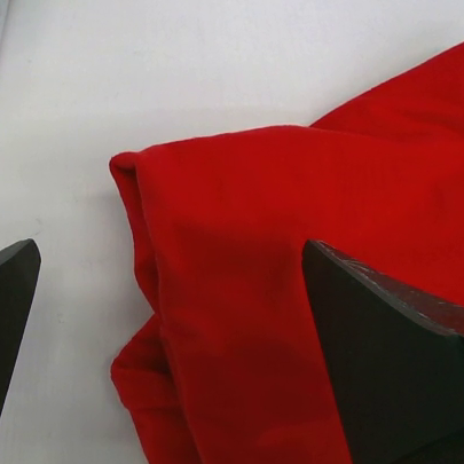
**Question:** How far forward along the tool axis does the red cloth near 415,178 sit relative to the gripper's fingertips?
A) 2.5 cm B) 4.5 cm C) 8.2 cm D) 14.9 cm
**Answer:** B

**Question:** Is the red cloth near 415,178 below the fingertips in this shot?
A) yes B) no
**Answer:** B

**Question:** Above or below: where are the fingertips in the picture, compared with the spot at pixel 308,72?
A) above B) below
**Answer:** B

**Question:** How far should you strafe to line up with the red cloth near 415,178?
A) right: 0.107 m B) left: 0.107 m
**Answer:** A

